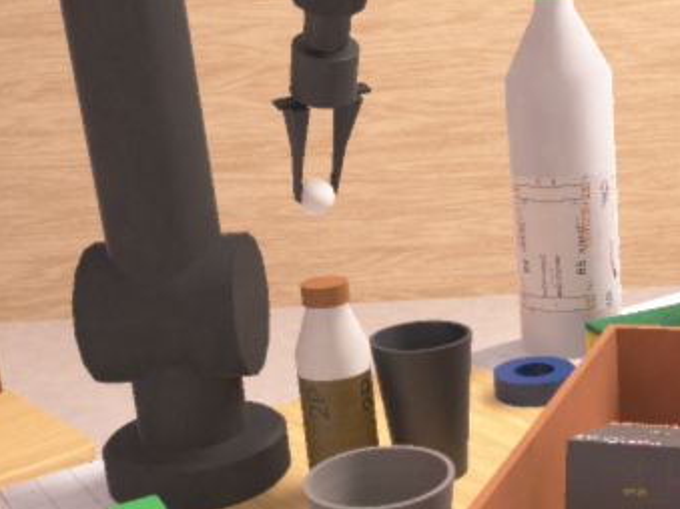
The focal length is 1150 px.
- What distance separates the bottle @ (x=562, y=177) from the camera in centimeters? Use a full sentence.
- Along the camera's viewing axis, the bottle @ (x=562, y=177) is 91.8 cm out.
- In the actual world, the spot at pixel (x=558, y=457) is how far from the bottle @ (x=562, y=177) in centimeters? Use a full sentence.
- The spot at pixel (x=558, y=457) and the bottle @ (x=562, y=177) are 32.2 cm apart.
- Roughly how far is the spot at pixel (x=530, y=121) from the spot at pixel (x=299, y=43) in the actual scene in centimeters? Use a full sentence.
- The spot at pixel (x=530, y=121) and the spot at pixel (x=299, y=43) are 31.6 cm apart.
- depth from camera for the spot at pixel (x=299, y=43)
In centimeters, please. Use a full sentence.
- The spot at pixel (x=299, y=43) sits 115.0 cm from the camera.
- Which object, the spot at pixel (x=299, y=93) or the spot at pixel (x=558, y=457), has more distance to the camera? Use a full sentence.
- Measured from the camera, the farther of the spot at pixel (x=299, y=93) and the spot at pixel (x=558, y=457) is the spot at pixel (x=299, y=93).
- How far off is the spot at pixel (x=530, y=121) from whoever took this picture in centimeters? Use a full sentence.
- The spot at pixel (x=530, y=121) appears at a camera distance of 91.8 cm.
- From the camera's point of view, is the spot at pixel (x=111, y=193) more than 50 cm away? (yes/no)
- Yes
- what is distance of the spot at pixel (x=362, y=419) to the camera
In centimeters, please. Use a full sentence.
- The spot at pixel (x=362, y=419) is at a depth of 72.3 cm.
